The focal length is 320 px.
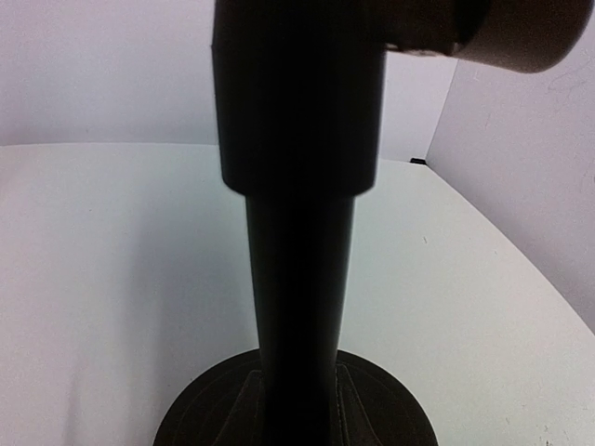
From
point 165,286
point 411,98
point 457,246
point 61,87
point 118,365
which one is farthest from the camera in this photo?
point 411,98

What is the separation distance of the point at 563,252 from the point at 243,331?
354 millimetres

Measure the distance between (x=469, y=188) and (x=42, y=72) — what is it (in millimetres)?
619

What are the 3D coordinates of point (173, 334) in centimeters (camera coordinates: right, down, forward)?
(-6.3, 5.9, 15.6)

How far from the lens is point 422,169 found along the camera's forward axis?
1.523ft

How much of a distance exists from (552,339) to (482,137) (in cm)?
30.5

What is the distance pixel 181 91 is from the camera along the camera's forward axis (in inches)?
14.52

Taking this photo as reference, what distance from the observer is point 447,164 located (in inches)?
18.45

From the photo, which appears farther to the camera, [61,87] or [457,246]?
[61,87]

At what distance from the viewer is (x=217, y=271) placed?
203 millimetres

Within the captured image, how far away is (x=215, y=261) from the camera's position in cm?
21.1

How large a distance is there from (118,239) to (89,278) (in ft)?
0.141

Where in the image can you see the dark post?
(301, 280)

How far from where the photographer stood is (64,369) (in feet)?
0.392

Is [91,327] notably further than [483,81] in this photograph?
No

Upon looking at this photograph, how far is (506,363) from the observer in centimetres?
16.9

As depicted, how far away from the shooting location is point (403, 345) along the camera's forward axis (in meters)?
0.176

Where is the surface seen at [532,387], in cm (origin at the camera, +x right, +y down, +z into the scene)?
(16.1, 11.0, 15.2)
